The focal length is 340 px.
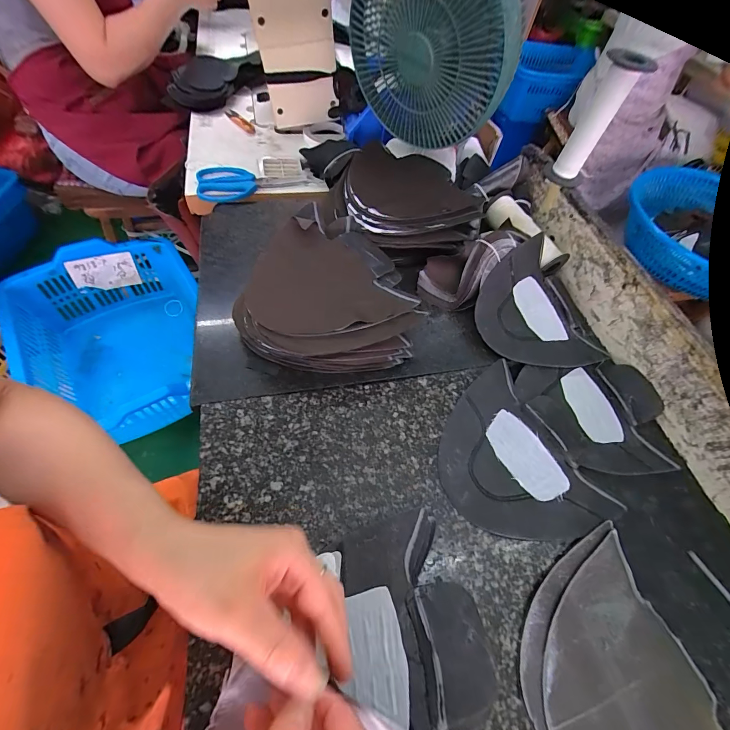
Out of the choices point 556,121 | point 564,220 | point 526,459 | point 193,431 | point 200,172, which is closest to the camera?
point 526,459

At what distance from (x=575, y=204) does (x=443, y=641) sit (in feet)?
1.885

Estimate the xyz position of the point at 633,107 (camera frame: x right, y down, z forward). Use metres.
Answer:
(0.959, -0.922, 1.225)

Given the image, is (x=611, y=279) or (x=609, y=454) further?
(x=611, y=279)

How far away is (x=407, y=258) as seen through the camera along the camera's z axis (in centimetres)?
49.0

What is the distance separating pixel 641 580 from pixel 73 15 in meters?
1.371

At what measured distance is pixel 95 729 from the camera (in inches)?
8.69

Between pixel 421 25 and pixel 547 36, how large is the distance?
1.953 m

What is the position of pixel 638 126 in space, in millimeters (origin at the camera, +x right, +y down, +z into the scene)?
(1014, -886, 1272)

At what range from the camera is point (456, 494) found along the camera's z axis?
1.089ft

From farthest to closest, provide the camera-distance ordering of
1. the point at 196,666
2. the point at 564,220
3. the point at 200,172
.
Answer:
1. the point at 200,172
2. the point at 564,220
3. the point at 196,666

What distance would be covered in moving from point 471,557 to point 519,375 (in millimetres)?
220

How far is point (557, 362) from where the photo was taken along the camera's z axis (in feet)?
1.434

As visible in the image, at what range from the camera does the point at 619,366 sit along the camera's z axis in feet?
1.520

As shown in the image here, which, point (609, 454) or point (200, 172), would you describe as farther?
point (200, 172)

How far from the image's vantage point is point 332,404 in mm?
371

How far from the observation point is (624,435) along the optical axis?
409mm

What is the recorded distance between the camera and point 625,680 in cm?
26.2

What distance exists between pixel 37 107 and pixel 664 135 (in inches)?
78.75

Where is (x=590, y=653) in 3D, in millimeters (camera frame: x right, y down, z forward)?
(178, 228, 270)

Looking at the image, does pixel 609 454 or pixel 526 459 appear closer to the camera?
pixel 526 459

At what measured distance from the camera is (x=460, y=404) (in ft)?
1.272

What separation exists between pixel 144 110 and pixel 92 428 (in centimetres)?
104.7
